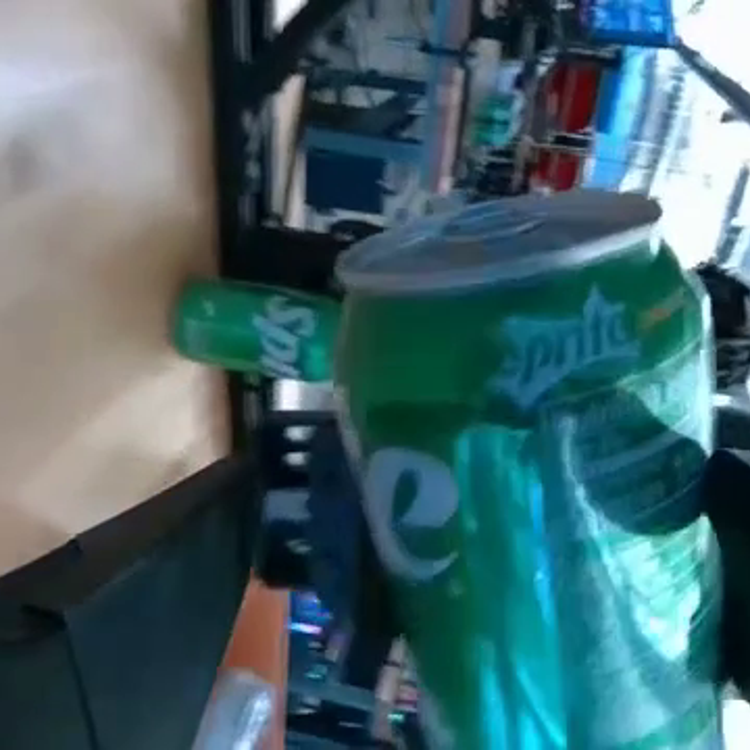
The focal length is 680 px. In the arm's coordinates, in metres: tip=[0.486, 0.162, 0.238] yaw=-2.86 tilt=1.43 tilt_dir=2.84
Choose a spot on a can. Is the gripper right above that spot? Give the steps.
Can: pixel (526, 484)
Spot straight below the gripper: left of the image
Error right in the image ≈ -0.006 m (measured in the arm's xy plane; from this camera angle, the point appears right of the landing spot)
Error up in the image ≈ 0.017 m
Image right, in the arm's axes = (cos(yaw), sin(yaw)) = (cos(-2.86), sin(-2.86)) = (-0.961, -0.278)
Image up, in the arm's axes = (-sin(yaw), cos(yaw)) = (0.278, -0.961)
Move = error right × image right + error up × image up = -0.006 × (-0.961, -0.278) + 0.017 × (0.278, -0.961) = (0.010, -0.015) m
New position = tip + move = (0.486, 0.162) + (0.010, -0.015) = (0.496, 0.147) m
Length of the move = √(0.010² + (-0.015)²) = 0.018 m
Lined up (within 0.02 m)? 0.018 < 0.02, so yes
